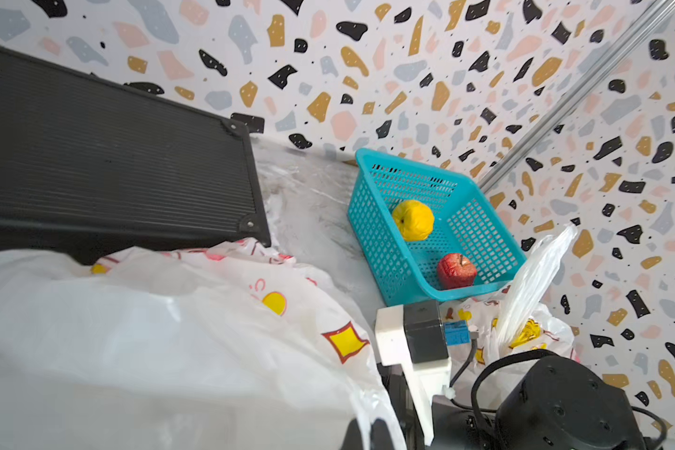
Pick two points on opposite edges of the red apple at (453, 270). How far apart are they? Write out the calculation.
Actual size ≈ 6.8 cm
Edges: (437, 273), (475, 267)
Apparent size = sqrt((475 - 437)^2 + (273 - 267)^2) = 38 px
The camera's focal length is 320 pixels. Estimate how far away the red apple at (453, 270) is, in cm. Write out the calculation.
Depth = focal length * actual size / apparent size = 320 * 6.8 / 38 = 57.3 cm
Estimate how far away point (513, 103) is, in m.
0.72
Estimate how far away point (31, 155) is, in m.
0.26
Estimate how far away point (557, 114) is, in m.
0.77
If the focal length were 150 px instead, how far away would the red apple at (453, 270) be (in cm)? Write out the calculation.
Depth = focal length * actual size / apparent size = 150 * 6.8 / 38 = 26.8 cm
